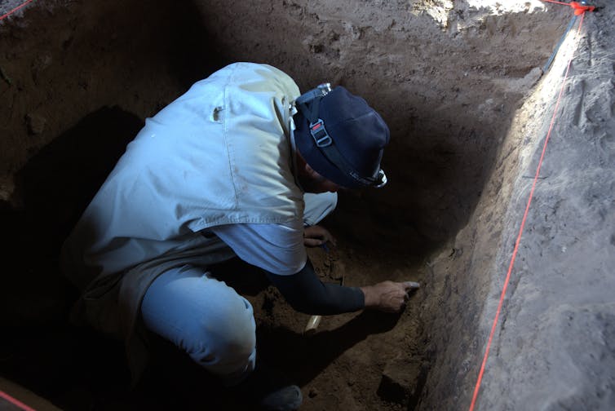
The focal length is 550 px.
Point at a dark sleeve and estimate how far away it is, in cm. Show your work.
Pixel: (316, 293)
Endpoints: (267, 277), (364, 306)
Span in the image = √((364 - 267)² + (306 - 277)²) = 101 px
True span ≈ 25.9 cm
Depth = focal length × true span / span in the image = 550 × 25.9 / 101 = 141.0 cm
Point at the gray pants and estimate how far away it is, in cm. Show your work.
Pixel: (213, 311)
Endpoints: (177, 346), (335, 197)
Span in the image = √((335 - 177)² + (346 - 197)²) = 217 px
True span ≈ 53.8 cm
Depth = focal length × true span / span in the image = 550 × 53.8 / 217 = 136.4 cm
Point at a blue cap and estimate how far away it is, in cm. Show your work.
Pixel: (343, 139)
Endpoints: (320, 98), (372, 185)
Span in the image = √((372 - 320)² + (185 - 98)²) = 101 px
True span ≈ 23.1 cm
Depth = focal length × true span / span in the image = 550 × 23.1 / 101 = 125.8 cm
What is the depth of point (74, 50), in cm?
155.0
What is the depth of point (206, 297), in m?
1.358
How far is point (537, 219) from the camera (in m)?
1.169
